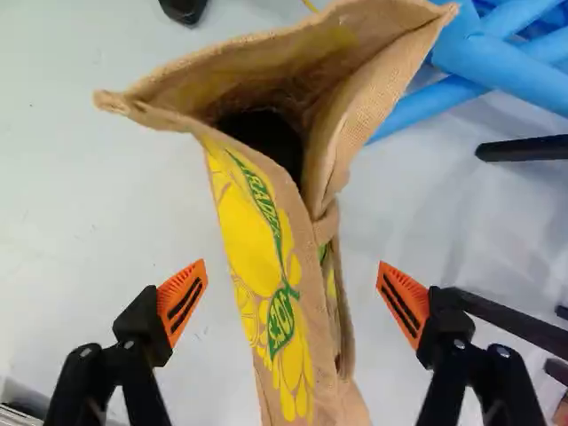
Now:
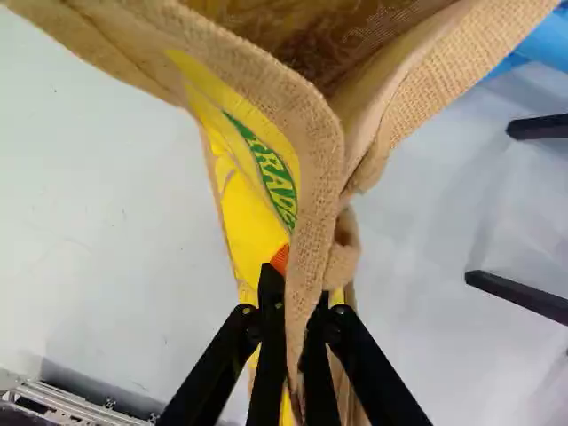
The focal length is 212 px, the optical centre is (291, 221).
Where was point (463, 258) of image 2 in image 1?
[439, 272]
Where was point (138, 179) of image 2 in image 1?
[112, 196]
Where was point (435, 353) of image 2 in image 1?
[415, 370]
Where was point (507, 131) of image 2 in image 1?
[476, 154]
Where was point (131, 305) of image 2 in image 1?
[101, 326]
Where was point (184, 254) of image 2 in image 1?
[158, 272]
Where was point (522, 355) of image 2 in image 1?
hidden
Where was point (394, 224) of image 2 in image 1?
[371, 241]
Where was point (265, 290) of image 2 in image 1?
moved
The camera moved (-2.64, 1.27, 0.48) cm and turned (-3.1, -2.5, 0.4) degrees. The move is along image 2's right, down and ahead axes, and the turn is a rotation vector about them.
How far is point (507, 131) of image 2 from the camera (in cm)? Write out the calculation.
In image 1: (476, 154)
Lens distortion: too large to triangulate
Depth ≈ 46.0 cm
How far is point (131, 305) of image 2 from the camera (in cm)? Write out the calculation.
In image 1: (101, 326)
Lens distortion: small
Corrected for the turn = (101, 326) rotated by (3.1, 2.5, -0.4) degrees = (122, 310)
Disparity in x = 122 - 131 = -9 px, too small to triangulate
Depth ≈ 42.5 cm
